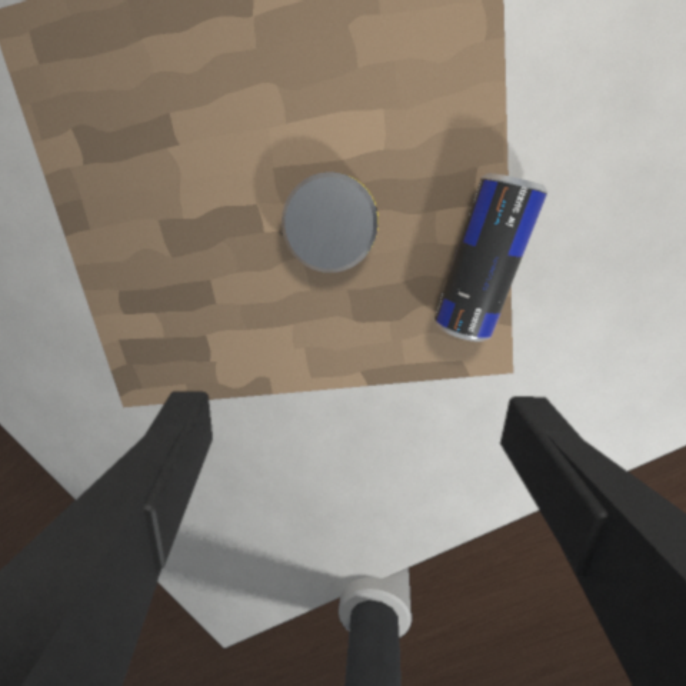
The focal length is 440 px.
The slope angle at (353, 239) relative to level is 0°.
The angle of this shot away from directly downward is 21°.
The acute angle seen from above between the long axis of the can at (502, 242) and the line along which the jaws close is 78°.
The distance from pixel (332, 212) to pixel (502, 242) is 14.1 centimeters.
